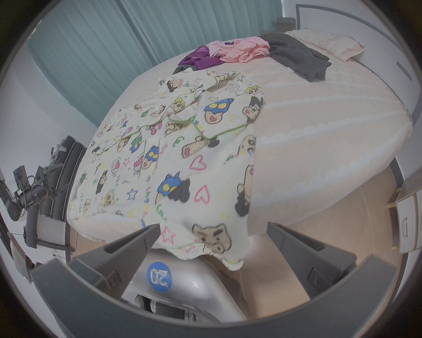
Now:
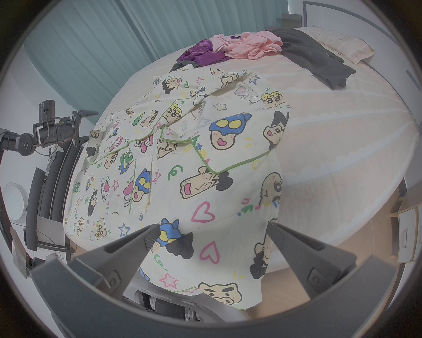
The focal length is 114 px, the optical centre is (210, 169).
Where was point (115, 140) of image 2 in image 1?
[126, 130]
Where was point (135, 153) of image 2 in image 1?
[145, 136]
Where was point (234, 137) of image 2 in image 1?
[222, 114]
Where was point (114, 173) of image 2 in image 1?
[125, 153]
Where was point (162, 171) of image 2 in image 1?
[169, 142]
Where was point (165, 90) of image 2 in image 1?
[170, 89]
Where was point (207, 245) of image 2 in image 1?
[200, 188]
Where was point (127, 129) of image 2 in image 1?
[136, 121]
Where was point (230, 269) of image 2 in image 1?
[219, 207]
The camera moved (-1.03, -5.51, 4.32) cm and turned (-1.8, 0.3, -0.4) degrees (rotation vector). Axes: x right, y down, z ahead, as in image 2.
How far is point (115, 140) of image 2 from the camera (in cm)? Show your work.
Match in image 1: (126, 130)
Lens distortion: too large to triangulate
Depth ≈ 24.3 cm
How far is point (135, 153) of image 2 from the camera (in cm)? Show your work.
Match in image 1: (145, 136)
Lens distortion: too large to triangulate
Depth ≈ 18.8 cm
